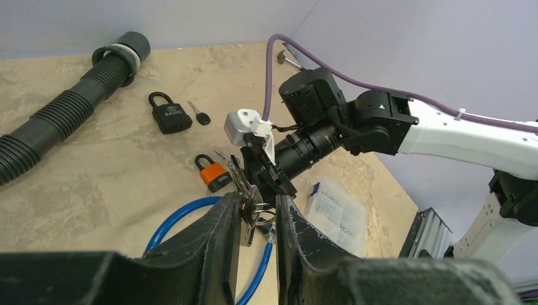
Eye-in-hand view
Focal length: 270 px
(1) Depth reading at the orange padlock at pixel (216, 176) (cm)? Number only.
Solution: 47.3
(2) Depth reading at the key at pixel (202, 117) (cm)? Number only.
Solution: 55.0
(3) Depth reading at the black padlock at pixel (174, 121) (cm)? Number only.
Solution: 48.2
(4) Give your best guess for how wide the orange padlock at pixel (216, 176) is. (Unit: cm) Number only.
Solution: 4.1
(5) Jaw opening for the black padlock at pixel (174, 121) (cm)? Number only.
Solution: 5.3
